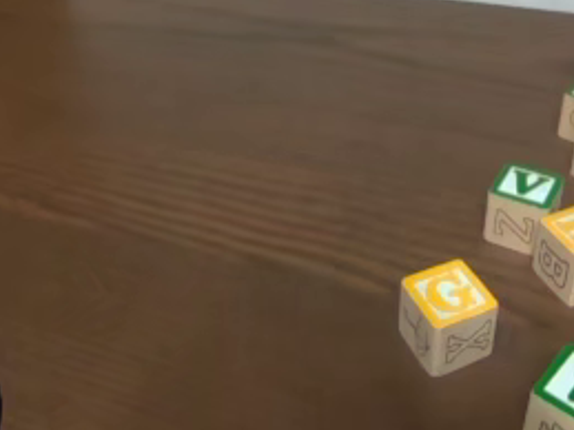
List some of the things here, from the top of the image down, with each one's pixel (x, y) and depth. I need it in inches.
1. wooden alphabet block: [519, 196]; 13.6 in
2. wooden alphabet block: [446, 315]; 11.1 in

